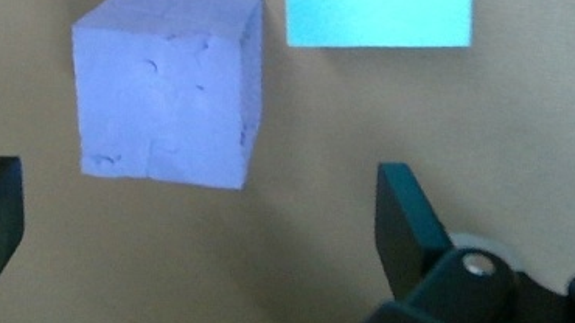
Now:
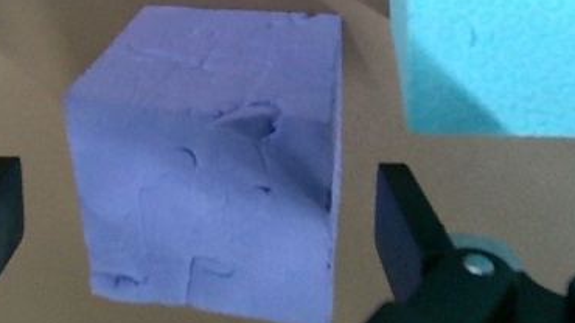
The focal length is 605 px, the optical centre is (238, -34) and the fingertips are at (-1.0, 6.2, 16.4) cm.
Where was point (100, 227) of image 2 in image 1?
[90, 120]
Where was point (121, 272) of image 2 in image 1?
[103, 154]
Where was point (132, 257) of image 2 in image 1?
[111, 141]
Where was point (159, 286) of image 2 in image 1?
[128, 163]
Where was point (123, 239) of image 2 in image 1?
[105, 128]
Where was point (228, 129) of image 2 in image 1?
[178, 46]
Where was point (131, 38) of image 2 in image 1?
[115, 0]
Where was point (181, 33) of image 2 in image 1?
out of view
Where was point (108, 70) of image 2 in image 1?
[100, 15]
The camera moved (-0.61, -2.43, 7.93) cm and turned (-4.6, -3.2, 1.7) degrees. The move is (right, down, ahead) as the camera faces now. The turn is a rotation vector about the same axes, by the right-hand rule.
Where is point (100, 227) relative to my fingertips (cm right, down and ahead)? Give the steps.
Match in image 1: (90, 120)
Lens distortion: small
Corrected for the turn = (90, 120) rotated by (4.6, 3.2, -1.7) degrees = (131, 71)
Parallax in y = 71 - 227 = -156 px
Pixels from centre = 71 - (-34) = 105 px
Depth = (focal length · move down - pixels from centre · move ahead) / parallax = (605 · (-2.43) - 105 · 7.93) / (-156) = (-1470.15 - 832.65) / (-156) = -2302.8 / (-156) = 14.8 cm
Right of the camera = (x - centre x) · depth / focal length = (100 - 238) · 14.8 / 605 = -3.4 cm
Down from the camera = (y - centre y) · depth / focal length = (227 - (-34)) · 14.8 / 605 = 6.4 cm
From the fingertips = (right, down, depth) - fingertips = (-3.4, 6.4, 14.8) - (-1.0, 6.2, 16.4) = (-2.4, 0.2, -1.6) cm
Would closing now pinch that exact spot? maybe
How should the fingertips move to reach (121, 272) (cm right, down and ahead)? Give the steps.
Match in image 1: (103, 154)
Lens distortion: small
Corrected for the turn = (103, 154) rotated by (4.6, 3.2, -1.7) degrees = (145, 104)
Parallax in y = 104 - 272 = -168 px
Pixels from centre = 104 - (-34) = 138 px
Depth = (focal length · move down - pixels from centre · move ahead) / parallax = (605 · (-2.43) - 138 · 7.93) / (-168) = (-1470.15 - 1094.34) / (-168) = -2564.49 / (-168) = 15.3 cm
Right of the camera = (x - centre x) · depth / focal length = (121 - 238) · 15.3 / 605 = -3.0 cm
Down from the camera = (y - centre y) · depth / focal length = (272 - (-34)) · 15.3 / 605 = 7.7 cm
From the fingertips = (right, down, depth) - fingertips = (-3.0, 7.7, 15.3) - (-1.0, 6.2, 16.4) = (-2.0, 1.5, -1.1) cm
Would closing now pinch that exact spot? maybe
